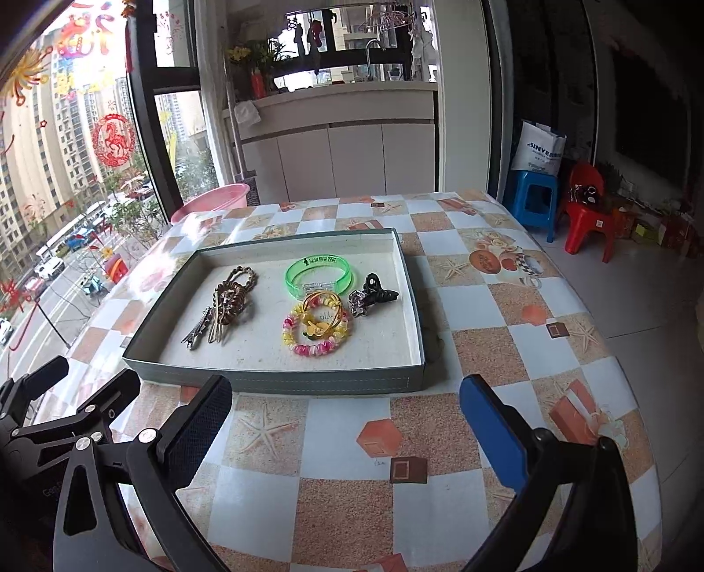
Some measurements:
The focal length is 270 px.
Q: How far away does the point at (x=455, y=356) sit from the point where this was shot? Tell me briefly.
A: Approximately 0.220 meters.
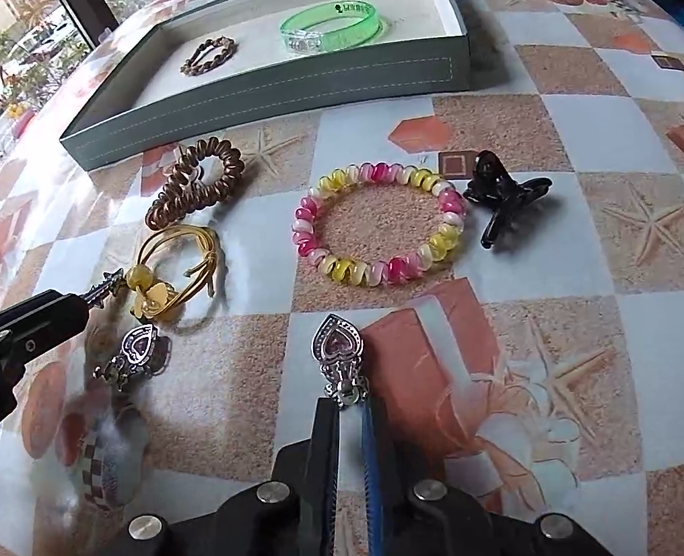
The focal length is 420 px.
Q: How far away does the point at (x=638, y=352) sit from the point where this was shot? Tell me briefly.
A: Approximately 0.118 meters.
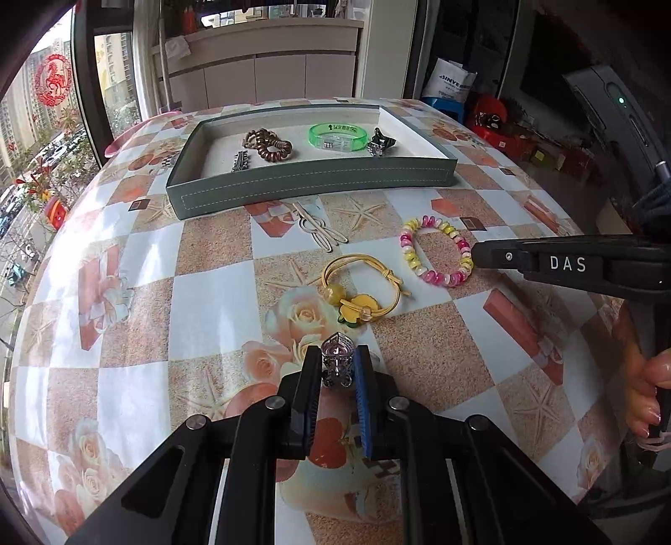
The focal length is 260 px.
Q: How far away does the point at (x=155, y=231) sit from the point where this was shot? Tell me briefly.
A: Approximately 0.189 meters.
